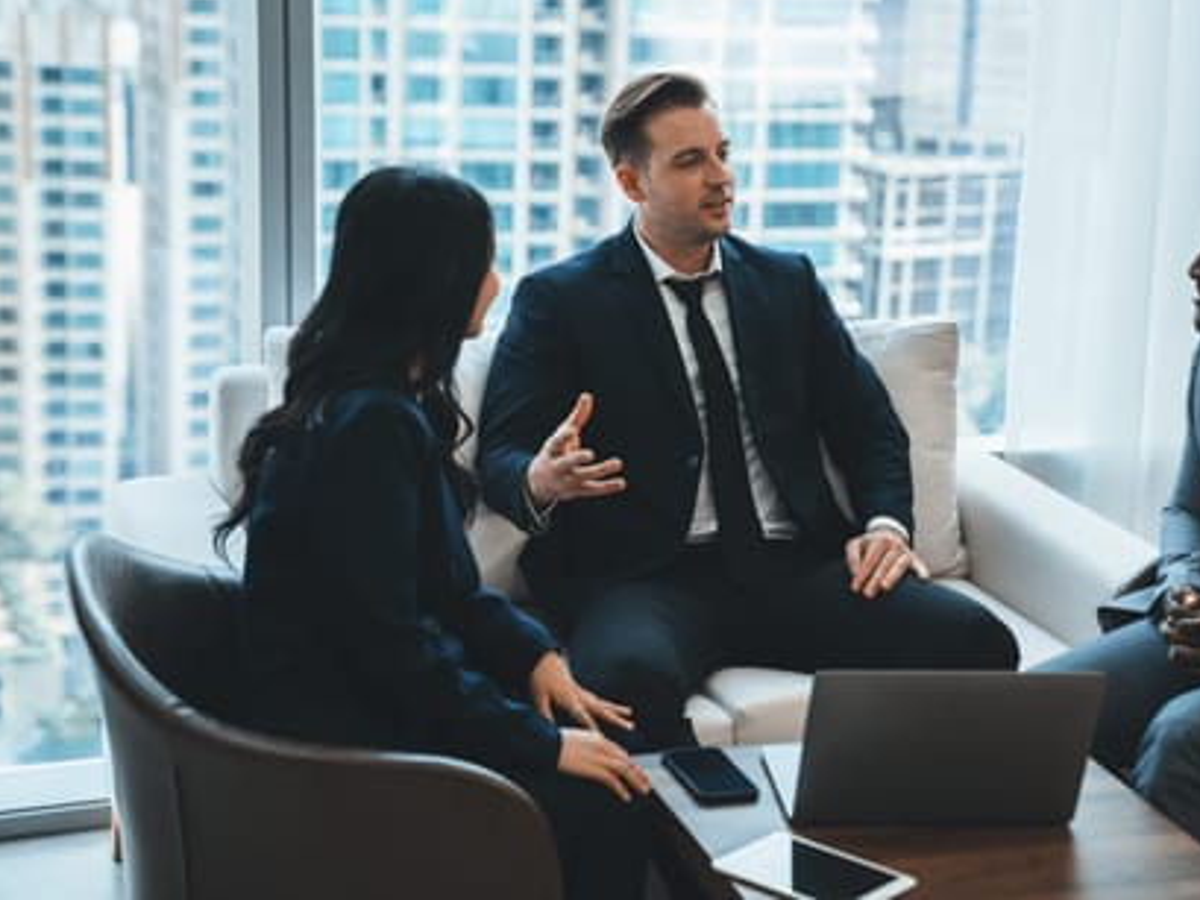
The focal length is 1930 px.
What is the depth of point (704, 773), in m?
2.291
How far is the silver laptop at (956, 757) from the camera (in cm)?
215.4
